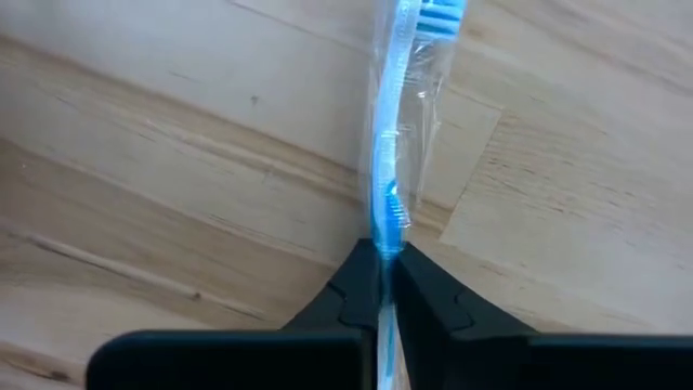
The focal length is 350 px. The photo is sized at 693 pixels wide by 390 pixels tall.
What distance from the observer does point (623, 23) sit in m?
0.089

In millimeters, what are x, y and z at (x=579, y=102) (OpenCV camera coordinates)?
(64, -26, 95)

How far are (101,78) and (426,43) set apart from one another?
0.085 meters

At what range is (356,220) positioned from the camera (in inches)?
4.14

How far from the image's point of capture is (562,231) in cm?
10.8

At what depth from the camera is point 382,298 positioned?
0.093m

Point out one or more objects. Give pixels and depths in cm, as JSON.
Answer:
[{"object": "blue toothbrush", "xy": [392, 129], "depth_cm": 9.4}]

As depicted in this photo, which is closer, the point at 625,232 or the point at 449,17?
the point at 449,17

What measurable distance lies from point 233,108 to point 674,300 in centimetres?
15.4

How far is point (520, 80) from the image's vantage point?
3.68 inches

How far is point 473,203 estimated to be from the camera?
10.4 centimetres

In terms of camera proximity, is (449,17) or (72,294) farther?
(72,294)

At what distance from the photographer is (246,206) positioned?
0.338 feet

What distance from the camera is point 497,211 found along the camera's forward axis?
10.5 cm

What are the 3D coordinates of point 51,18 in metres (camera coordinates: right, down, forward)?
(-0.074, -0.044, 0.086)

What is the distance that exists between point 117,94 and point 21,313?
82mm

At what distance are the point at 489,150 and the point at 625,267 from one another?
0.063 m
